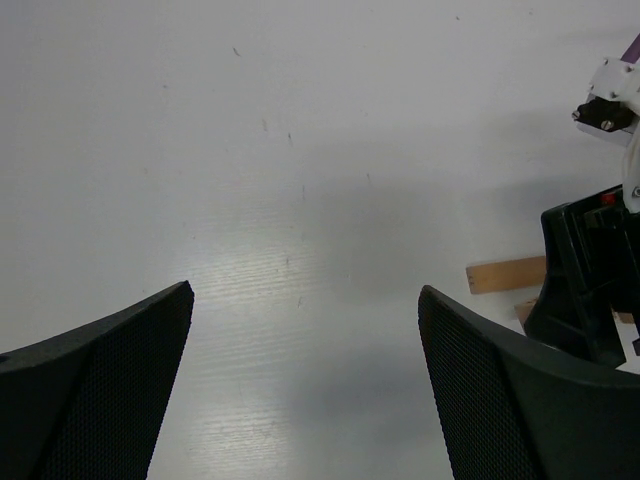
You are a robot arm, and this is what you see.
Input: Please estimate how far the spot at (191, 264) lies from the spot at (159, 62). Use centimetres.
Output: 21.3 cm
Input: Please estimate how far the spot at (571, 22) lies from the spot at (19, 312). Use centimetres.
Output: 62.5 cm
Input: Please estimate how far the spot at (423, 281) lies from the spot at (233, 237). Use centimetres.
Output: 18.2 cm
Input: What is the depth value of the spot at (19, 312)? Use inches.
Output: 13.8 in
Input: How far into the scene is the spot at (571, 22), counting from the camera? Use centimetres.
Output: 41.7 cm
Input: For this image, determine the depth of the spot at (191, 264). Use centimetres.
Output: 36.1 cm
